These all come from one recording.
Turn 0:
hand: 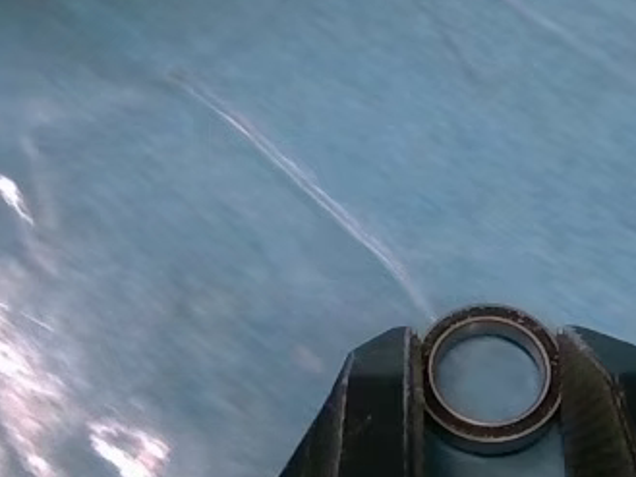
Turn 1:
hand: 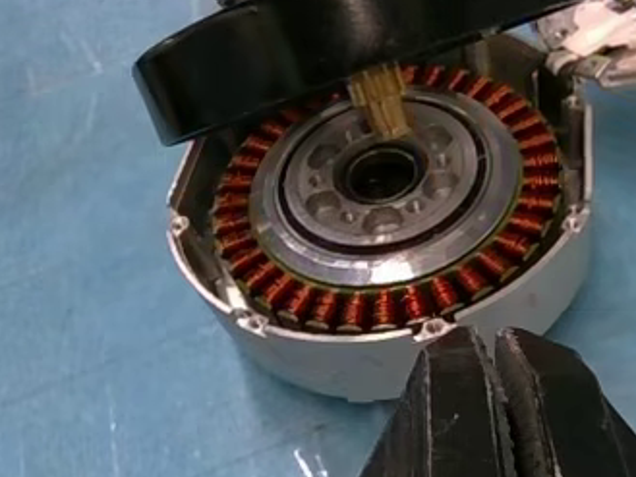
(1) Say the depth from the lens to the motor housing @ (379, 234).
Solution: The motor housing @ (379, 234) has a depth from the camera of 15.8 centimetres.
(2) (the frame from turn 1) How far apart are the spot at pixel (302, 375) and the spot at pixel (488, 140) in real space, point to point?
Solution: The spot at pixel (302, 375) and the spot at pixel (488, 140) sit about 6.4 centimetres from each other.
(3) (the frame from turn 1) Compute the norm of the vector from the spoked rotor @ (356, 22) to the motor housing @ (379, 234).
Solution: A straight line from the spoked rotor @ (356, 22) to the motor housing @ (379, 234) would be 5.3 centimetres long.
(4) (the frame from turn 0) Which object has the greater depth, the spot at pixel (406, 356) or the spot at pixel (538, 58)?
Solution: Given the spot at pixel (406, 356) and the spot at pixel (538, 58), the farther one from the lens is the spot at pixel (538, 58).
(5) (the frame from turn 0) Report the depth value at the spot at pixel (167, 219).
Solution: The spot at pixel (167, 219) is at a depth of 12.7 centimetres.
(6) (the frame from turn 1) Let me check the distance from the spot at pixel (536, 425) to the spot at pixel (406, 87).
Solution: A string stretched from the spot at pixel (536, 425) to the spot at pixel (406, 87) would measure 12.3 centimetres.
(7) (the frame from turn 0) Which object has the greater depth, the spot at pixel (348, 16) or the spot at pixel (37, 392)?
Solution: Between the spot at pixel (348, 16) and the spot at pixel (37, 392), the greater distance from the camera belongs to the spot at pixel (348, 16).
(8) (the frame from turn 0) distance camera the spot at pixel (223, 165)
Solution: From where the picture was taken, the spot at pixel (223, 165) is about 13.3 centimetres away.
